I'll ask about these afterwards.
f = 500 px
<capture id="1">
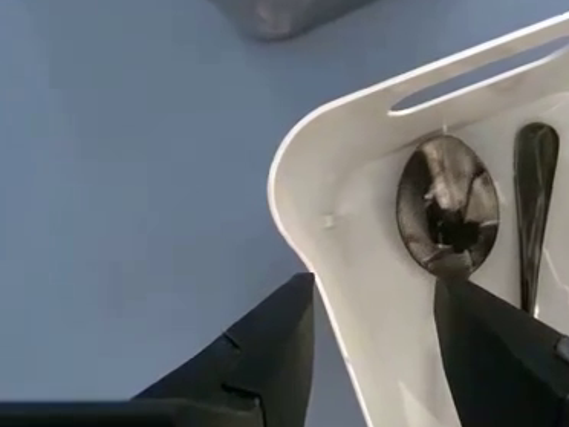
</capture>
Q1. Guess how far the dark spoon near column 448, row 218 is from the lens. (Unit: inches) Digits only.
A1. 7.1

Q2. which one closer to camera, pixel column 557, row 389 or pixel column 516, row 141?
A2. pixel column 557, row 389

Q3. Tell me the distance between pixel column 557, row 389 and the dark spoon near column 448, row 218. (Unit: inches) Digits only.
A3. 5.0

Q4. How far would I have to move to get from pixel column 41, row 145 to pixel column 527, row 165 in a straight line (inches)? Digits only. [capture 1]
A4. 8.1

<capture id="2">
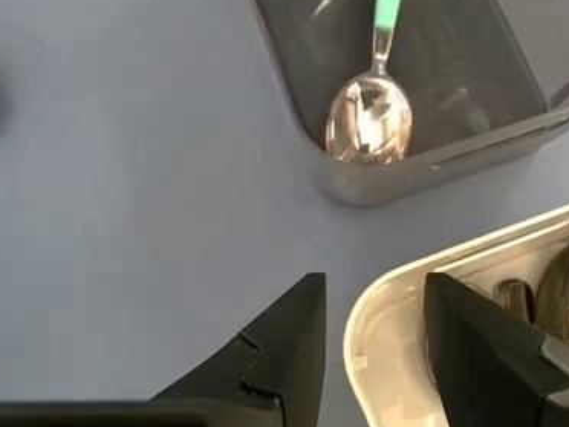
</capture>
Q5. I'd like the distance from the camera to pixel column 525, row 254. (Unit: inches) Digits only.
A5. 8.3

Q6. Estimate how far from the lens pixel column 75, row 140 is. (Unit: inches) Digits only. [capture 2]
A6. 9.9

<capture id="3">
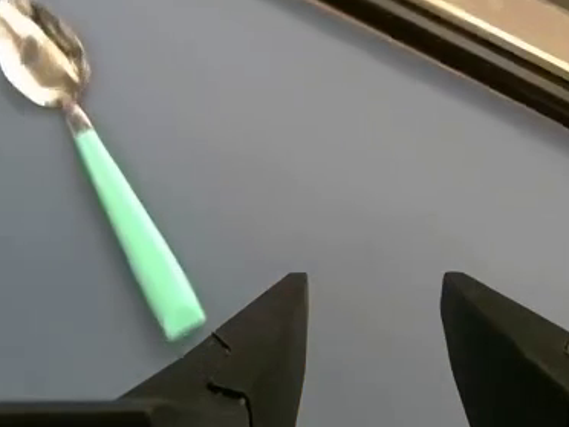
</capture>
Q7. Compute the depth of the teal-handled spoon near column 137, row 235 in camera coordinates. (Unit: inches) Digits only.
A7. 9.2

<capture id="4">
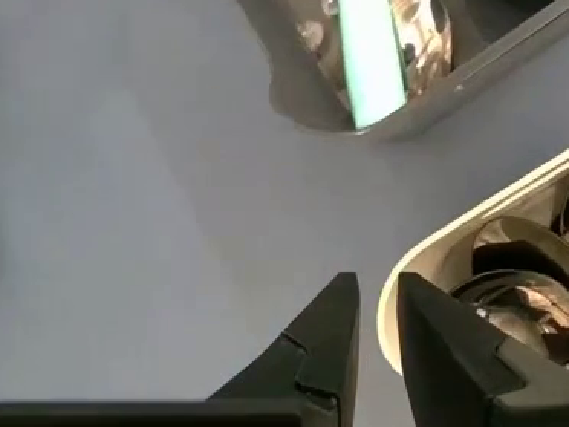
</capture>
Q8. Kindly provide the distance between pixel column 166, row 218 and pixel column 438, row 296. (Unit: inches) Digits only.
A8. 6.8

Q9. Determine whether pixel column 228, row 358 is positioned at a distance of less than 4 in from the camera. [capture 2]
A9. yep

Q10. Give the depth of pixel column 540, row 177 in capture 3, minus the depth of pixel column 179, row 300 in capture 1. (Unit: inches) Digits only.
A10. 1.4

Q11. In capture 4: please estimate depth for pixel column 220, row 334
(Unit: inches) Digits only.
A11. 9.1

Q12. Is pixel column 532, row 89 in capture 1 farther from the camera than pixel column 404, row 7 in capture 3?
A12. nope

